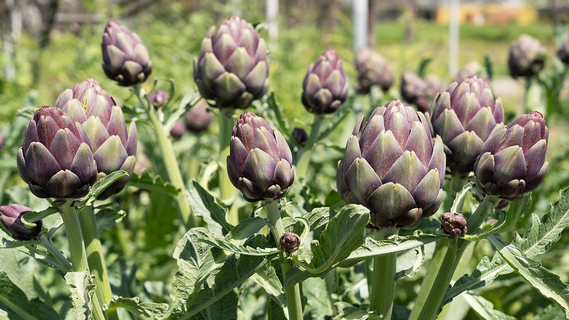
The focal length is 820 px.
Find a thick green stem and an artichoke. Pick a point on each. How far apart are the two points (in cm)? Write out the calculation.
Thick green stem: pixel (453, 261), depth ~ 76.6 cm
Artichoke: pixel (393, 167), depth ~ 70.1 cm
Difference across the image ~ 10.9 cm
Depth difference = 76.6 - 70.1 = 6.5 cm
Straight-line distance = sqrt(difference across the image**2 + depth difference**2) = sqrt(10.9**2 + 6.5**2) = 12.7 cm
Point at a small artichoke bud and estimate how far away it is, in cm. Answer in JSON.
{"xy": [232, 64], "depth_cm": 92.9}
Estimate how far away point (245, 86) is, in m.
0.945
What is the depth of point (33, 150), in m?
0.719
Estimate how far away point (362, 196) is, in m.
0.714
